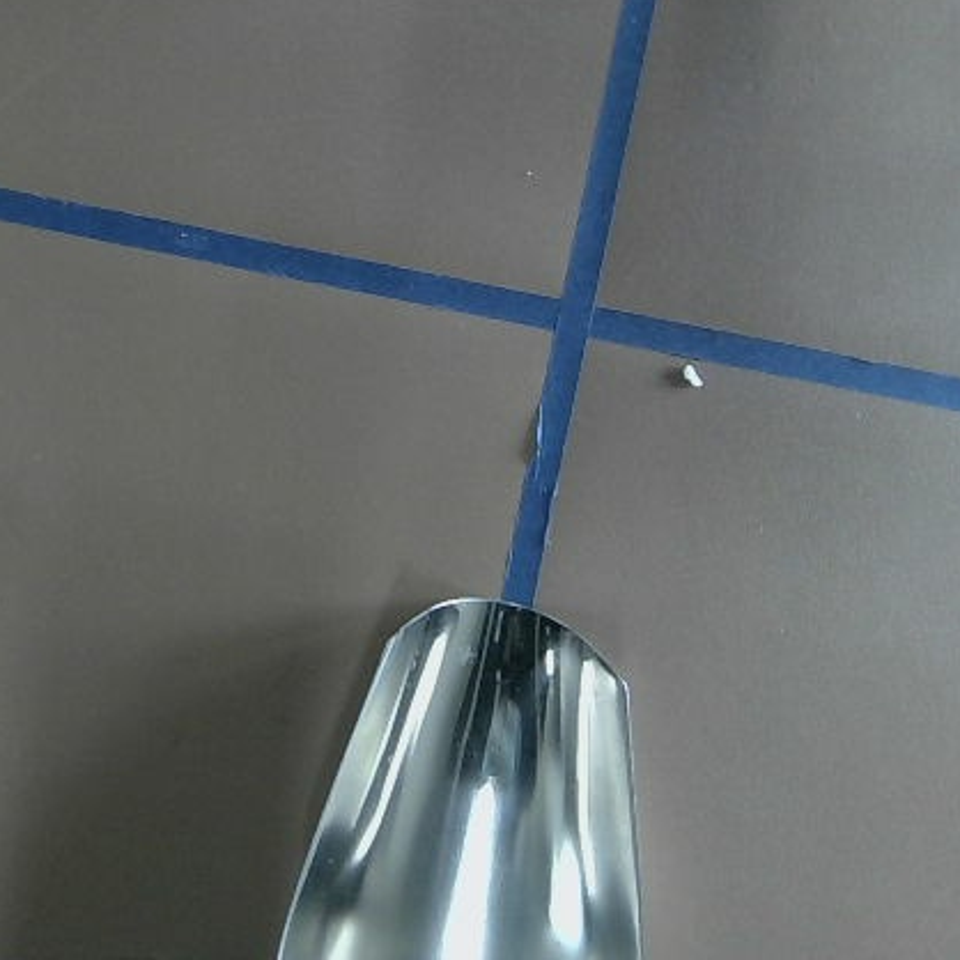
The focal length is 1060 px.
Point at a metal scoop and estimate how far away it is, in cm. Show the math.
Location: (474, 839)
Edges: (336, 779), (630, 779)
Size in pixels = 630 - 336 = 294 px
True size ≈ 8.5 cm
Distance from the camera = focal length · true size / size in pixels = 1060 · 8.5 / 294 = 30.6 cm
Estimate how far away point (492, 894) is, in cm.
29.0
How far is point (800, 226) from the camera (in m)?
0.325
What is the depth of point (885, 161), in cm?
32.5
